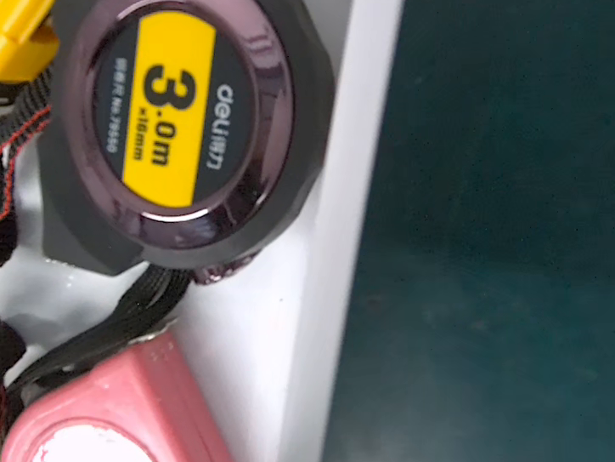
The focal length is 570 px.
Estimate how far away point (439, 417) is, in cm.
14.6
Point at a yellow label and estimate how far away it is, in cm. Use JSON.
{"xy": [173, 35], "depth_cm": 10.4}
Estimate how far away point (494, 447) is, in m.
0.143
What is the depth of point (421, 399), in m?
0.146
